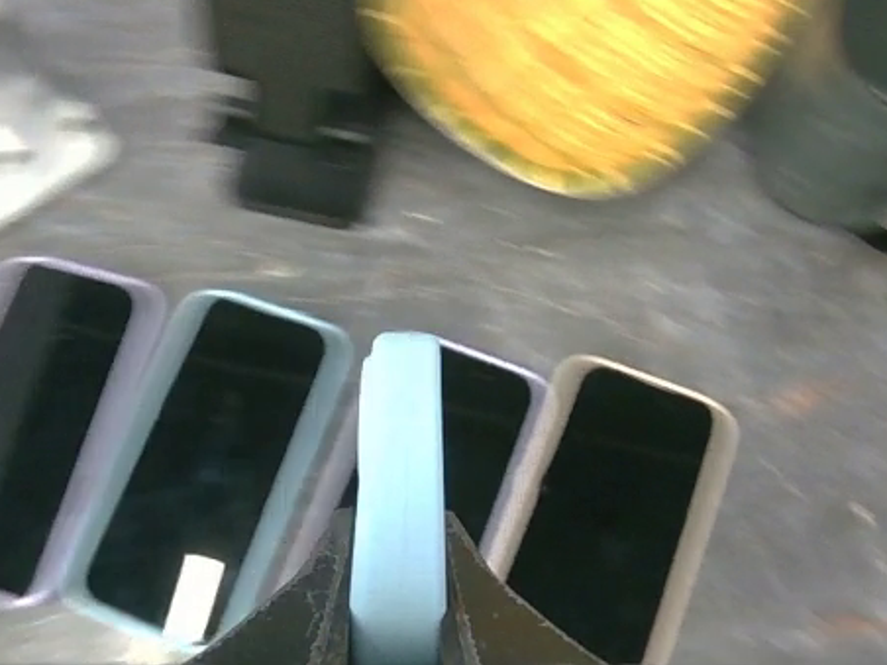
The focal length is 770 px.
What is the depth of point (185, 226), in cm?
36.6
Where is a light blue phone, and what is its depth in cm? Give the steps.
Location: (401, 540)
Edge pixels: (350, 611), (444, 611)
Apparent size = 444 − 350 = 94 px
Real size ≈ 1.2 cm
Distance from the camera = focal length × real size / apparent size = 770 × 1.2 / 94 = 9.8 cm
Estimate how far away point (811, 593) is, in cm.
32.5
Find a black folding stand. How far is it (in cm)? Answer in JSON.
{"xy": [275, 4], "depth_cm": 27.9}
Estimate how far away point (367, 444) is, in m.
0.112
